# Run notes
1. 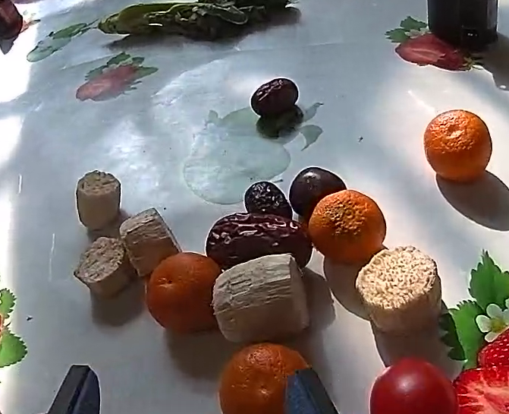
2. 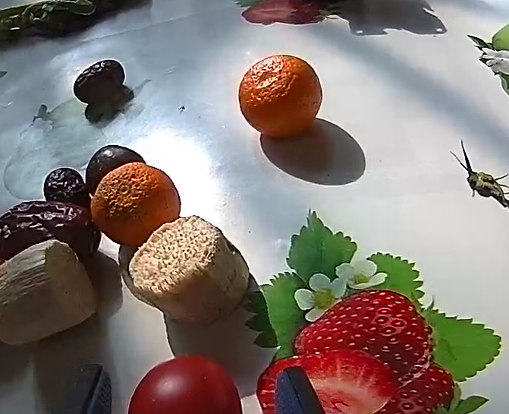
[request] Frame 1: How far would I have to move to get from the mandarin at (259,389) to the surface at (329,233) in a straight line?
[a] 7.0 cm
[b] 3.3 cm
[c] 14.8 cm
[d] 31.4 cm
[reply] [a]
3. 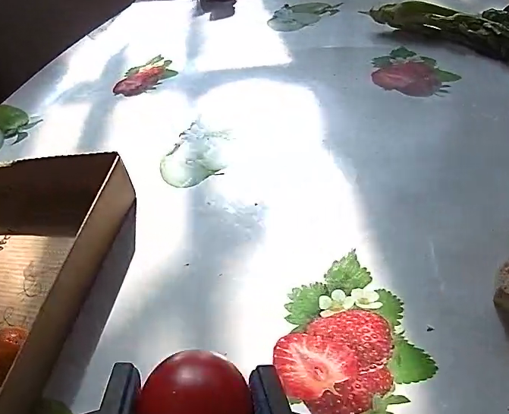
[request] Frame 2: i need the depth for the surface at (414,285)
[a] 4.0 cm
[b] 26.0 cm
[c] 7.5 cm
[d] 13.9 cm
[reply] [d]
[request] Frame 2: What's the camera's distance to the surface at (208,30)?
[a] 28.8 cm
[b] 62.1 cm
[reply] [a]
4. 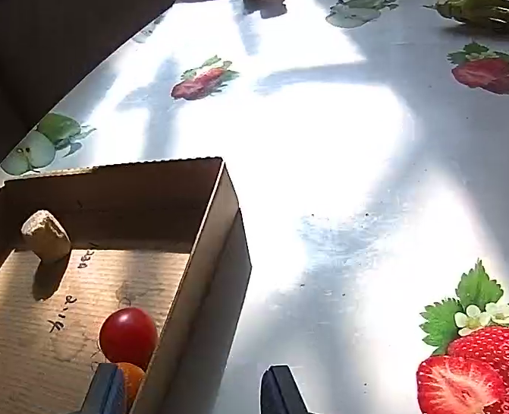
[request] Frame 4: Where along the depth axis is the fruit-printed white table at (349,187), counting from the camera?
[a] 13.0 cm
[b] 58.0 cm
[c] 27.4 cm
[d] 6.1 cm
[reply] [c]
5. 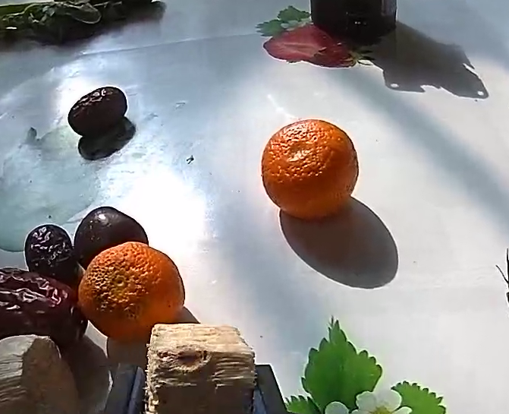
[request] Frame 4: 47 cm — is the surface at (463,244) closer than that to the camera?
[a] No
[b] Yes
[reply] [b]
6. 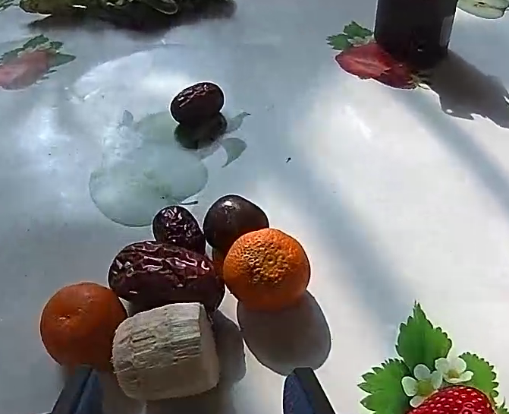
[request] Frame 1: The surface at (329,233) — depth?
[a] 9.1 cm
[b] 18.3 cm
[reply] [b]
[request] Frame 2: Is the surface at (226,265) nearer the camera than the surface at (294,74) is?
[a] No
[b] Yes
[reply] [b]
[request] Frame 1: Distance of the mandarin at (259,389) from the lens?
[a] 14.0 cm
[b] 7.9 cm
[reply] [a]
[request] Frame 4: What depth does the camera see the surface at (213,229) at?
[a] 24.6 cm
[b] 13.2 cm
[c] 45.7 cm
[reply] [a]
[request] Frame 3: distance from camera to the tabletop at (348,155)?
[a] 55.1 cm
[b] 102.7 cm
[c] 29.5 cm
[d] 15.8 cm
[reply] [c]
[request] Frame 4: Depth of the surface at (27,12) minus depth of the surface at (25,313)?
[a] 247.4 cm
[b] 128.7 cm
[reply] [b]
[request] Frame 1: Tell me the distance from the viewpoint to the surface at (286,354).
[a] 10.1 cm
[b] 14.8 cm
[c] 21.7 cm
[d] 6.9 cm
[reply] [b]
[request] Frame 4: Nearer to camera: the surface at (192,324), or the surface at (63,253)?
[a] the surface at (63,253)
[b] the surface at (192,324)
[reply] [b]
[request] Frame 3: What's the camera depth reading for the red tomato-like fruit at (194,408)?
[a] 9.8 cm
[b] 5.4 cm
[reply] [a]
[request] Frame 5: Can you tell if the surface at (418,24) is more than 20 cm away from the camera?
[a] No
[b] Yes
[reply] [b]
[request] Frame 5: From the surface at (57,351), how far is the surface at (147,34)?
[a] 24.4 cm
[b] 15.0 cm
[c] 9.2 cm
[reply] [a]
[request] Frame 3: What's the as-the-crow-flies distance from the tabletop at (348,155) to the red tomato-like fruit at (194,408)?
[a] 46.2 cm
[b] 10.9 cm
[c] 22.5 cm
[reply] [c]
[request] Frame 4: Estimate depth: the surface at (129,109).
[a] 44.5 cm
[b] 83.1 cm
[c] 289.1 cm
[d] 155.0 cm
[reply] [a]
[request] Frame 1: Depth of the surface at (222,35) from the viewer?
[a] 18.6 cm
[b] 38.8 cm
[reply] [b]
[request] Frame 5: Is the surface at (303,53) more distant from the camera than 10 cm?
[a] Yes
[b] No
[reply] [a]
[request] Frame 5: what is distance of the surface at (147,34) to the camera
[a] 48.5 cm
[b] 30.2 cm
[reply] [b]
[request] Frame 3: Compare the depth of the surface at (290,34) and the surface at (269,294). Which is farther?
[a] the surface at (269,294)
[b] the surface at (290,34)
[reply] [b]
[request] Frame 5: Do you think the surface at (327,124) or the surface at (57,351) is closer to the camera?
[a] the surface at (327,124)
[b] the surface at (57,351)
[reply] [b]
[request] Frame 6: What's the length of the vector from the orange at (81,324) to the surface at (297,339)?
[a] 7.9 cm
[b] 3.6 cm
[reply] [a]
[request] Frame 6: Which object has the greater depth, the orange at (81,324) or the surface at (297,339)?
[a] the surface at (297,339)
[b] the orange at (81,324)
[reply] [a]
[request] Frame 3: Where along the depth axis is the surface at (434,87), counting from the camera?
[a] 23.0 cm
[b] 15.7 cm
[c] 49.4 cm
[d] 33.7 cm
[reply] [d]
